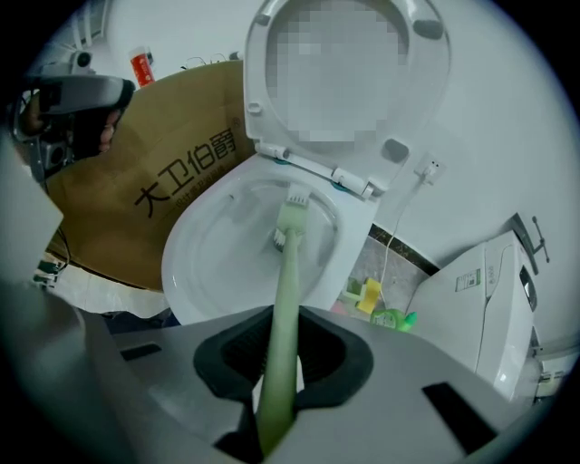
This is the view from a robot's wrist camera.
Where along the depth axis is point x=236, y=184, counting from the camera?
31.6cm from the camera.
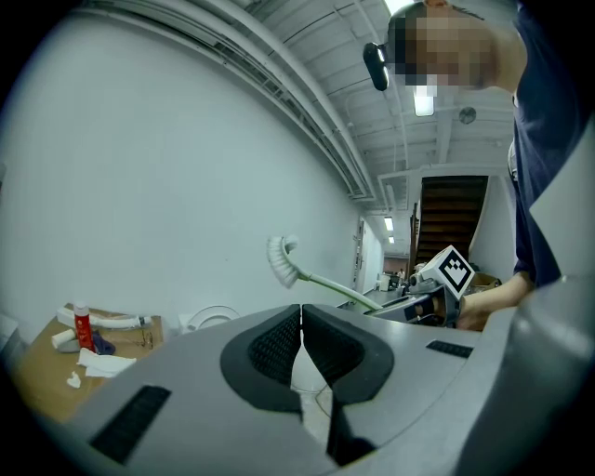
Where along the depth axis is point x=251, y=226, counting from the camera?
104.5cm from the camera.
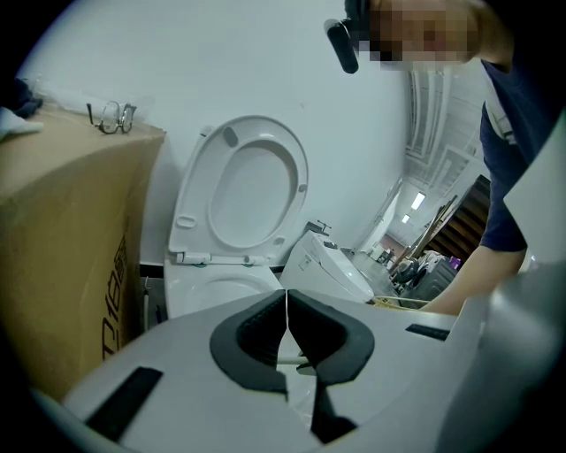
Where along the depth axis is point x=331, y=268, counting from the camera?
76.9cm from the camera.
